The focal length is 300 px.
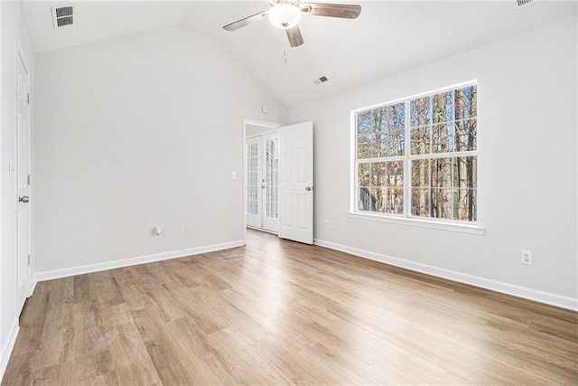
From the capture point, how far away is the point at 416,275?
3416 mm

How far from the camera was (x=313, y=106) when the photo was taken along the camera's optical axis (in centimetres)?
494

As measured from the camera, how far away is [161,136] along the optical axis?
13.3ft

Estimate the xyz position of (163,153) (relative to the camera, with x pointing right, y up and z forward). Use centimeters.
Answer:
(-170, 54, 409)

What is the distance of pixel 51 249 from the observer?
3369mm

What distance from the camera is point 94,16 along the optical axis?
2986 millimetres

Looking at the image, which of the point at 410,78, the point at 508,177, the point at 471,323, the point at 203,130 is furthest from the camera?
the point at 203,130

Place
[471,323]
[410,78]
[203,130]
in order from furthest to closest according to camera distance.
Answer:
[203,130] → [410,78] → [471,323]

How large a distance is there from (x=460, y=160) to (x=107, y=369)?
3.58m

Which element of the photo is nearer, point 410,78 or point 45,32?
point 45,32

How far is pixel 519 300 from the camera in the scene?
8.87 feet

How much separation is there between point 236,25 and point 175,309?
2.57 m

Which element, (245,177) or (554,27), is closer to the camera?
(554,27)

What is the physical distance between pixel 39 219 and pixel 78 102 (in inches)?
54.0

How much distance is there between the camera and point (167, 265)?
3863mm

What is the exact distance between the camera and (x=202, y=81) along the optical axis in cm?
442

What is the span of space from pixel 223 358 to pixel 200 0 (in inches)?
153

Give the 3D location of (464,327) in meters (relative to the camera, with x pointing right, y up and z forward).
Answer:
(1.29, -0.99, 2.22)

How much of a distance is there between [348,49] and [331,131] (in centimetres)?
125

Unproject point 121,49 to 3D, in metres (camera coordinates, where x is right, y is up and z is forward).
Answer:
(-2.08, 1.79, 3.75)

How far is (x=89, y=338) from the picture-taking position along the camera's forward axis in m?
2.09

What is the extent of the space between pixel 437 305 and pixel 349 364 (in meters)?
1.25

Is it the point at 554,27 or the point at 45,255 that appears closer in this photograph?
the point at 554,27
